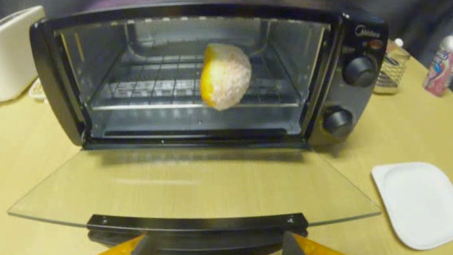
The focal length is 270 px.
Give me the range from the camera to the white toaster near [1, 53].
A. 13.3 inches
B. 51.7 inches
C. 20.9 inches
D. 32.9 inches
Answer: A.
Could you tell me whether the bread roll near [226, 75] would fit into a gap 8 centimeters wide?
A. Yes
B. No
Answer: A.
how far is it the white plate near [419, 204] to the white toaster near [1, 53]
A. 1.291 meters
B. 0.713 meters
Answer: B.
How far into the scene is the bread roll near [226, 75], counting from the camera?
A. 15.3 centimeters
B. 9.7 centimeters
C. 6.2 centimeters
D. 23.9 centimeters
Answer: D.
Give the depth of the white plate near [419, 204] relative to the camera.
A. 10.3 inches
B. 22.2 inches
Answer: A.
